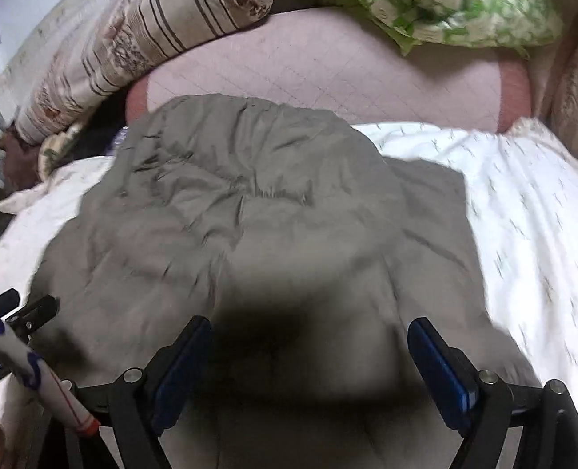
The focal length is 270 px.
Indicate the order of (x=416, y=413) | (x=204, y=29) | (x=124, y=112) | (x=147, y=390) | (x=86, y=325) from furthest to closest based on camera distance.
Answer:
1. (x=124, y=112)
2. (x=204, y=29)
3. (x=86, y=325)
4. (x=416, y=413)
5. (x=147, y=390)

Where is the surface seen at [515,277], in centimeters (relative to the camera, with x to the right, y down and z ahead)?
(20.1, 3.7, 18.0)

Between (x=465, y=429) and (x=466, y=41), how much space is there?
1.362 feet

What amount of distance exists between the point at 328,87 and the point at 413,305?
348 mm

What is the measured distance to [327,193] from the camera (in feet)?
0.493

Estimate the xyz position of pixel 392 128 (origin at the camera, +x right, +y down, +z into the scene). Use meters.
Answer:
(0.151, -0.161, 0.367)

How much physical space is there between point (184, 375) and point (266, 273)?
0.063 m

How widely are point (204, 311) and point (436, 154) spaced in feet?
1.090

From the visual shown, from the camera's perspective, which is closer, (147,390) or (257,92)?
(147,390)

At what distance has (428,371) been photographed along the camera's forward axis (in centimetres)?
8.1

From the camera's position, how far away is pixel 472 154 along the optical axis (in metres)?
0.300

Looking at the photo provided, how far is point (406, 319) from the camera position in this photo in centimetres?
13.7

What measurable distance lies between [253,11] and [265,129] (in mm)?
307

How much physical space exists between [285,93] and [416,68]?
208 millimetres

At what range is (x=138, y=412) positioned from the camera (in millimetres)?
53

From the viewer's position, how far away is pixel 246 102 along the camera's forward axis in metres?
0.228

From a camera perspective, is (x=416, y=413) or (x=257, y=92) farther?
(x=257, y=92)

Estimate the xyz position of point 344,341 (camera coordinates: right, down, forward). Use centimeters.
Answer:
(2.9, 5.7, 13.5)

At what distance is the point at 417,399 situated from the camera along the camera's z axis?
114 mm

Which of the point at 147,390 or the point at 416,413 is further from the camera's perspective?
the point at 416,413

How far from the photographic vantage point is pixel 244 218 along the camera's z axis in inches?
6.03

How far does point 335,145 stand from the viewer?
170 mm

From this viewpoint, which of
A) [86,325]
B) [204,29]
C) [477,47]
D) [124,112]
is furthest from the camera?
[124,112]
